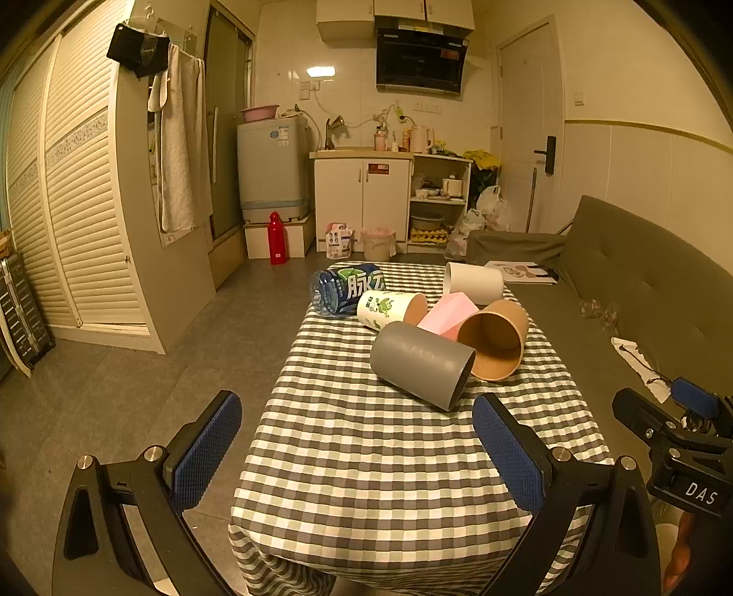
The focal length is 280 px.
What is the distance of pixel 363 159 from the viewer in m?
1.805

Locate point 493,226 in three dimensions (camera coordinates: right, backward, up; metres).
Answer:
(1.054, -1.906, 0.673)

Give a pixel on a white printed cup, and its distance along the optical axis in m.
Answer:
[388,309], 0.360 m

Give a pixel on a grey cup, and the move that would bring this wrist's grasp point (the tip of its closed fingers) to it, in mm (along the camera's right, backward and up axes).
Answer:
[421,365], offset (64, -134, -15)

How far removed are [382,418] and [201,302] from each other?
1.464 m

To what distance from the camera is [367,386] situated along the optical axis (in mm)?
313

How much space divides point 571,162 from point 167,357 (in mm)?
2297

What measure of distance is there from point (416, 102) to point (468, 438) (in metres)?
2.516

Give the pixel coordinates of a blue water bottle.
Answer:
(346, 288)

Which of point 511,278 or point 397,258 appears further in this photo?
point 397,258

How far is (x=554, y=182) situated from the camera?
1.249m

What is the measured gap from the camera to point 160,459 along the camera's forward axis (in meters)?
0.061

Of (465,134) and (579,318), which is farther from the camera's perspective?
(465,134)

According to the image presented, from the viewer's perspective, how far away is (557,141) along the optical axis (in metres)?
1.112

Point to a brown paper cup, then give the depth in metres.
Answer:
(494, 339), 0.369 metres

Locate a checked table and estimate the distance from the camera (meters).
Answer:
[388, 459], 0.230 meters

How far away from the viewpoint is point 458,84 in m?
1.629

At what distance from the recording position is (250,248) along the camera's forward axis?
2.041 m

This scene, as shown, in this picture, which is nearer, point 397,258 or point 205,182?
point 205,182

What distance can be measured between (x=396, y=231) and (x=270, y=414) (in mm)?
1980

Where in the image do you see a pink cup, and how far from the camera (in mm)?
(447, 316), 340 mm

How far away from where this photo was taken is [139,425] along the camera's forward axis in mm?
739

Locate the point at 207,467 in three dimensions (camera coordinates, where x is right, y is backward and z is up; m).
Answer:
(-0.049, -0.074, -0.051)
